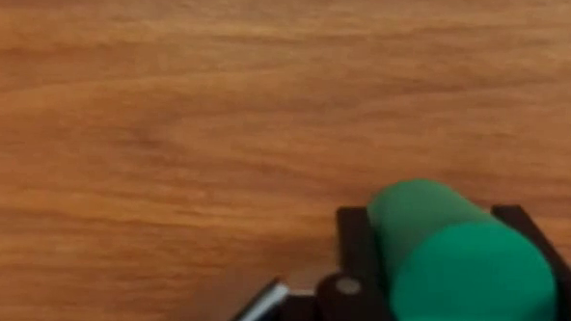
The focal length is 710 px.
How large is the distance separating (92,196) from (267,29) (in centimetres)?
6.3

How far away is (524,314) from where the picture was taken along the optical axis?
129mm

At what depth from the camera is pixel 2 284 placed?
0.19 metres

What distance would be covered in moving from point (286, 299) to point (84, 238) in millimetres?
79

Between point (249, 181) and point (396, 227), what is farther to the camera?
point (249, 181)

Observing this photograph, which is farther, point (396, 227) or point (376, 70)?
point (376, 70)

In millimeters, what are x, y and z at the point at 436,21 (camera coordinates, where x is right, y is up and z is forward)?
(38, 35, 179)

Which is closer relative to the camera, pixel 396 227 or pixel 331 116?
pixel 396 227

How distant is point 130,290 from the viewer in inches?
7.44

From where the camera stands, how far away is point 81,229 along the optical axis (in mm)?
188

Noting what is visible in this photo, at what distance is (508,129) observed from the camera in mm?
180

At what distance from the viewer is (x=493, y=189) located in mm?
182

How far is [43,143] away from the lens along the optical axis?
18.7cm

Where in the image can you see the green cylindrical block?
[475, 300]

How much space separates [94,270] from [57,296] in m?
0.01

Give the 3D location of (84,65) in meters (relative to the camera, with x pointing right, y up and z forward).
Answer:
(-0.051, 0.024, 0.184)

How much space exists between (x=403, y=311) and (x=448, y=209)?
0.090 ft

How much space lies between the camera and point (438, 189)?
0.558ft
